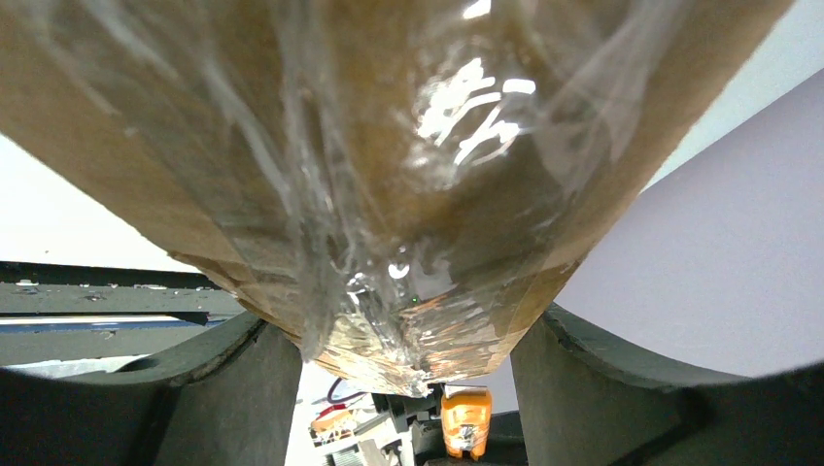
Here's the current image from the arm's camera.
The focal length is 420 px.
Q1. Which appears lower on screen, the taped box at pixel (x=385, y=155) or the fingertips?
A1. the fingertips

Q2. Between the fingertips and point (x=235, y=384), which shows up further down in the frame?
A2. point (x=235, y=384)

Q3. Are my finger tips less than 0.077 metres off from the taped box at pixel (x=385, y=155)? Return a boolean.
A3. false

